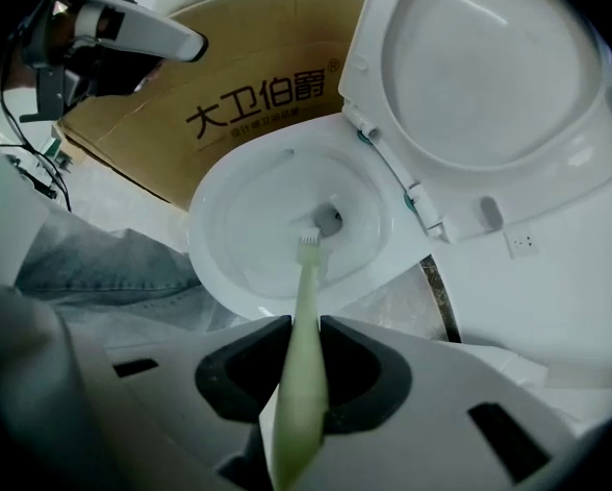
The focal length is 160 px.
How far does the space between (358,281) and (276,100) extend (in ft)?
1.446

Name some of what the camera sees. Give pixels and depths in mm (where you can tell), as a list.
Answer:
- bowl (239,219): 350 mm
- brush (303,292)

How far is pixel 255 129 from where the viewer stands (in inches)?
13.78

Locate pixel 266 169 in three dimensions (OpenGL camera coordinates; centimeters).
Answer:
(-9.1, 17.8, -33.9)

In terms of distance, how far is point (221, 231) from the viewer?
0.978 feet

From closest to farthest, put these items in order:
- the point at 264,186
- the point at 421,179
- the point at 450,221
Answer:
the point at 450,221, the point at 421,179, the point at 264,186

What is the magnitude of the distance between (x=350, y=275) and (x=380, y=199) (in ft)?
0.541

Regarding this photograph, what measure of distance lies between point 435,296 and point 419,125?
0.756 metres

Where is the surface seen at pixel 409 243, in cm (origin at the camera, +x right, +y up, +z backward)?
(18.1, 0.3, -24.6)

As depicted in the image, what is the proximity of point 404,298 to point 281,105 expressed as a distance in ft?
2.720

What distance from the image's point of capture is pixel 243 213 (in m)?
0.354

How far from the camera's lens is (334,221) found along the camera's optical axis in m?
0.523

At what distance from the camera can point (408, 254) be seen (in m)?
0.243

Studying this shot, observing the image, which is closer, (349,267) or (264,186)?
(349,267)

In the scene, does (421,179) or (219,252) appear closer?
(421,179)

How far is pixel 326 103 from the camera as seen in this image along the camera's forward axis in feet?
1.150

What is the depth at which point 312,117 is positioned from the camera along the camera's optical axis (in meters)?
0.382

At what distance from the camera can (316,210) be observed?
46.8cm
